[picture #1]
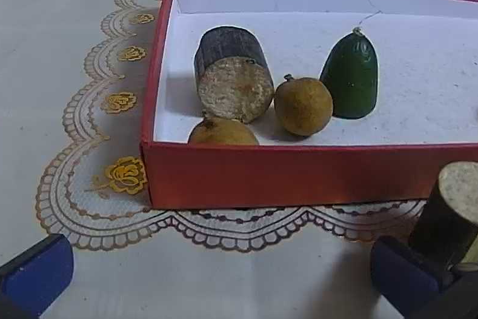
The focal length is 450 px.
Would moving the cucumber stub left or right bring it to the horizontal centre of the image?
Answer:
left
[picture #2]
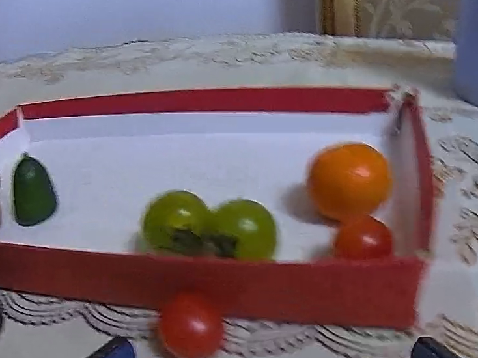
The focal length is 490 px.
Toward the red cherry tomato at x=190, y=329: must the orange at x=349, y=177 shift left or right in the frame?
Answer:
left
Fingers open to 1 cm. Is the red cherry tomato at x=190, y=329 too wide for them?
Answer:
yes
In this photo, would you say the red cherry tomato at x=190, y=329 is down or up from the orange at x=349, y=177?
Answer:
down
